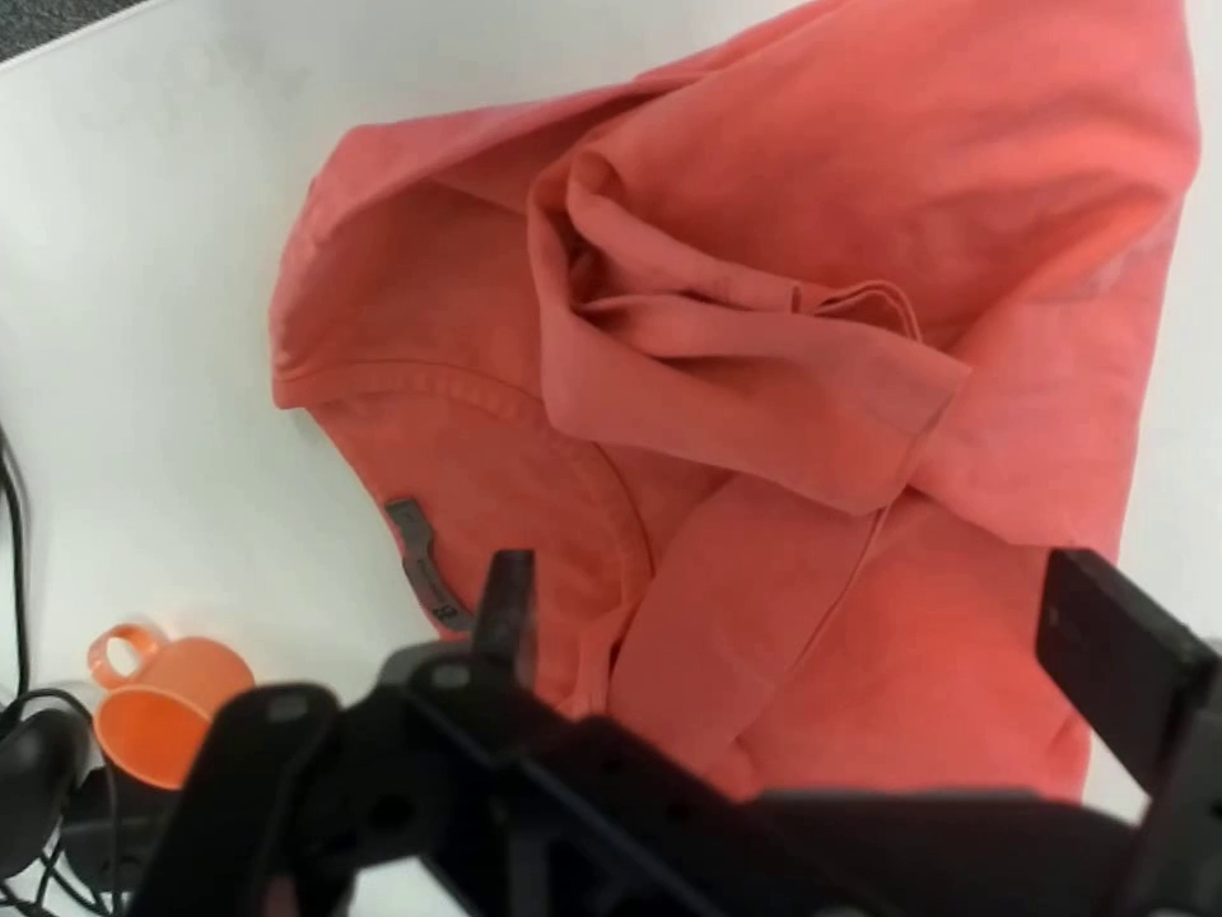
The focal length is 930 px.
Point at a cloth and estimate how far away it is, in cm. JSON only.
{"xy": [717, 313], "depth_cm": 23.6}
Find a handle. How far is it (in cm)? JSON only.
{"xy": [139, 634], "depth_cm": 41.9}
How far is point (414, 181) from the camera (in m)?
0.27
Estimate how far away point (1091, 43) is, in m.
0.23
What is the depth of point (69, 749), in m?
0.45
